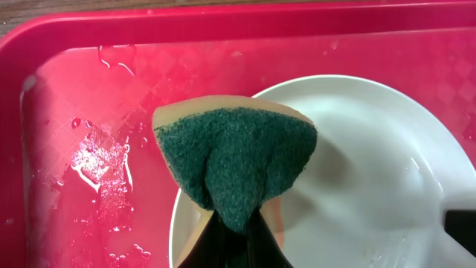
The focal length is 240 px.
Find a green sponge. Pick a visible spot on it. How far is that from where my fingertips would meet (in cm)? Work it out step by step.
Where the fingertips would meet: pixel (235, 220), depth ~ 9.5 cm
Green sponge: pixel (236, 150), depth ~ 8.0 cm
Ahead = object depth - fingertip depth = 8.0 - 9.5 = -1.5 cm
Right of the fingertips ~ 0.0 cm
Down from the fingertips ~ -2.9 cm
Total distance = sqrt(ahead**2 + right**2 + down**2) = sqrt((-1.5)**2 + 0.0**2 + (-2.9)**2) = 3.3 cm
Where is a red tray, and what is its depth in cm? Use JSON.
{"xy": [97, 66], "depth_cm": 14.9}
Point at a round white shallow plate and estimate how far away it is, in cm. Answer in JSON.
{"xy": [387, 175], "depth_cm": 15.7}
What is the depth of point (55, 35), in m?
0.140
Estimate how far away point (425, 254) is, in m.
0.152
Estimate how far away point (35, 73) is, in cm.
14.4
